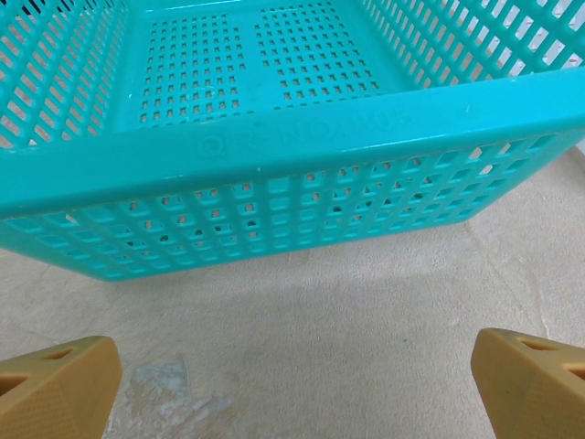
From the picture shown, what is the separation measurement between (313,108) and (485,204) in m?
0.118

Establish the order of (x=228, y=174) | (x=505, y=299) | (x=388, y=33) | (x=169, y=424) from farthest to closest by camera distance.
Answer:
(x=388, y=33)
(x=505, y=299)
(x=169, y=424)
(x=228, y=174)

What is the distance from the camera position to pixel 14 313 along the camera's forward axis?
0.541ft

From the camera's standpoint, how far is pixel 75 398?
0.077m

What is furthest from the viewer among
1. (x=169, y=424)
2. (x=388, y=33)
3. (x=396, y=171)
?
(x=388, y=33)

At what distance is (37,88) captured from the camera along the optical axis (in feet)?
0.565

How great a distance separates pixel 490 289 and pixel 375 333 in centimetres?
5.8

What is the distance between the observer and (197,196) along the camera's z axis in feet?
0.331

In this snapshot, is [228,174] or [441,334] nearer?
[228,174]

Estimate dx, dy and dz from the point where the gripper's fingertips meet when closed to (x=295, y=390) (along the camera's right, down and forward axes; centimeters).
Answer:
(0.2, 3.4, 4.6)

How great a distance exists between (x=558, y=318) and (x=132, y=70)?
0.306 m

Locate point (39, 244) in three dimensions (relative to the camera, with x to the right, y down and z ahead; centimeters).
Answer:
(-7.6, 0.8, 10.8)

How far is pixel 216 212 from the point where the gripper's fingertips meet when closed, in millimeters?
51

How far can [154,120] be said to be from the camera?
0.237 metres

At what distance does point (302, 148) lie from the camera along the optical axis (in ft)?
0.239

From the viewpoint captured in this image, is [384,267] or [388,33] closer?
[384,267]

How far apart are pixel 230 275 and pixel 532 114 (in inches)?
5.30

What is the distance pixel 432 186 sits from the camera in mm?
126

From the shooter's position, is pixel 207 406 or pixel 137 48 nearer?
pixel 207 406

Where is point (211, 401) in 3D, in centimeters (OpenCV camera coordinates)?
(-3.0, 7.3, 13.9)

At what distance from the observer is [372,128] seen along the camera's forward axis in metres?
0.074

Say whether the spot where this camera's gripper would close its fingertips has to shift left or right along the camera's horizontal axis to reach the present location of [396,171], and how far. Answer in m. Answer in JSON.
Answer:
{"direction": "right", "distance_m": 0.032}

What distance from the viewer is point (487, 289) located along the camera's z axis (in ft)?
0.529

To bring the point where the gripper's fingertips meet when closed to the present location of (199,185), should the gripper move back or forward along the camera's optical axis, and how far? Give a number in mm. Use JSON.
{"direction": "back", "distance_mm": 20}

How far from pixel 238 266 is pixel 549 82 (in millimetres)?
137

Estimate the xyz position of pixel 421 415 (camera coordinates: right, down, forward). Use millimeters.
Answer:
(50, 75, 133)

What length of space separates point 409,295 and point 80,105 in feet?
0.681
